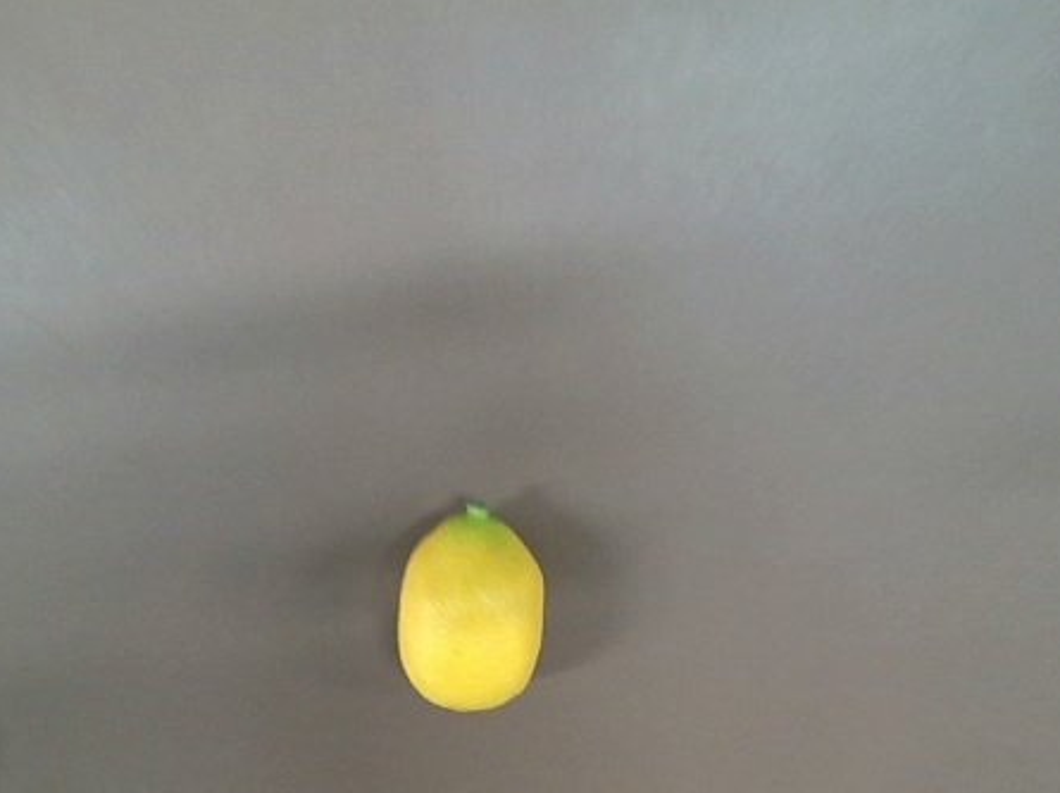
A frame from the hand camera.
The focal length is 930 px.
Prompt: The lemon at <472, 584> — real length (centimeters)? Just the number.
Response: 8.6

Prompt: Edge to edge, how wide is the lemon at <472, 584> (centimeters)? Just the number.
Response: 5.8

